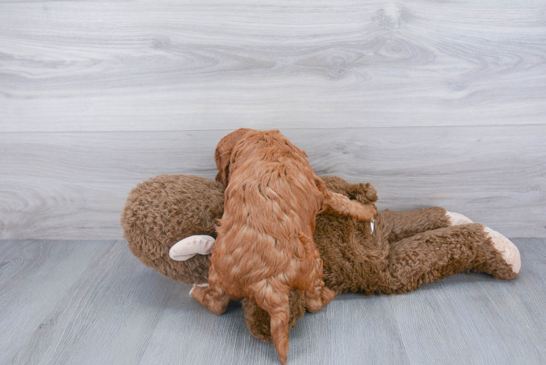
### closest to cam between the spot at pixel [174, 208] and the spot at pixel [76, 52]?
the spot at pixel [174, 208]

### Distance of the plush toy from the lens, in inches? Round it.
30 inches

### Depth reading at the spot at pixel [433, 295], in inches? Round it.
30 inches

